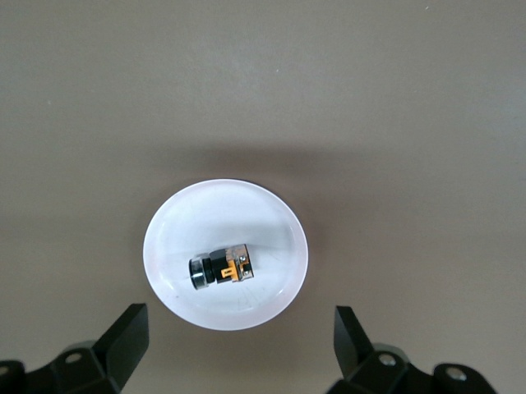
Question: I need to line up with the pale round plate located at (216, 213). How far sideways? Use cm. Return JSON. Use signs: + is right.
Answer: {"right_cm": -4.2}

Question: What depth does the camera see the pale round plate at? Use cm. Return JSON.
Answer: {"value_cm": 36.1}

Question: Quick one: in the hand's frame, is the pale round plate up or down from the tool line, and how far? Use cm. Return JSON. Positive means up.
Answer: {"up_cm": 1.9}

